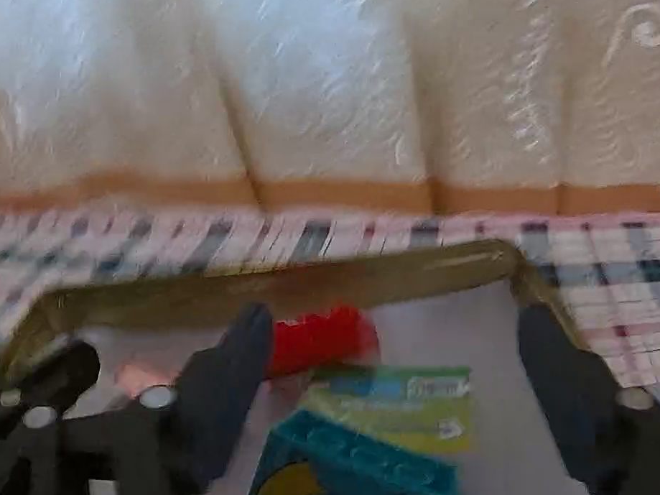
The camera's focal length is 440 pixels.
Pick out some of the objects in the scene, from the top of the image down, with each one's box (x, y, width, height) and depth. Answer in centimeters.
- red plastic object: [266, 305, 112, 73]; 19.4 cm
- pink object: [115, 360, 57, 37]; 18.3 cm

